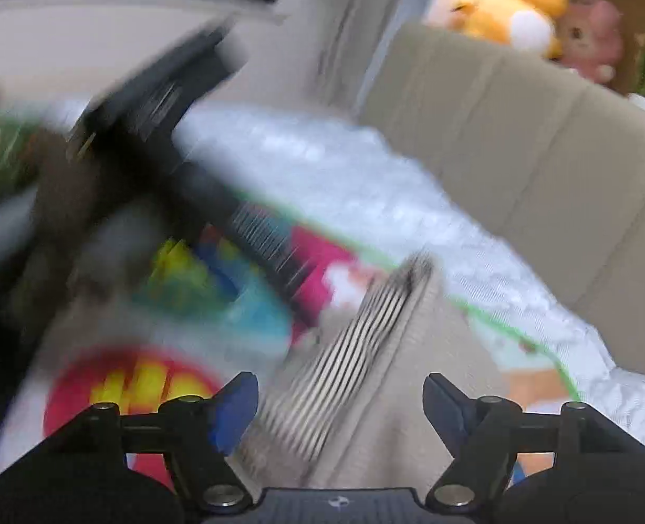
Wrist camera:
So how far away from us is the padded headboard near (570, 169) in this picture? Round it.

about 0.51 m

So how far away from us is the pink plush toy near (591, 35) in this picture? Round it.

about 0.76 m

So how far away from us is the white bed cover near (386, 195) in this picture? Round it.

about 0.62 m

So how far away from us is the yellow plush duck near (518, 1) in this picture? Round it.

about 0.74 m

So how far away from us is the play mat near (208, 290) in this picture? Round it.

about 0.33 m

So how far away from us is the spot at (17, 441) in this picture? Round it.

about 0.17 m

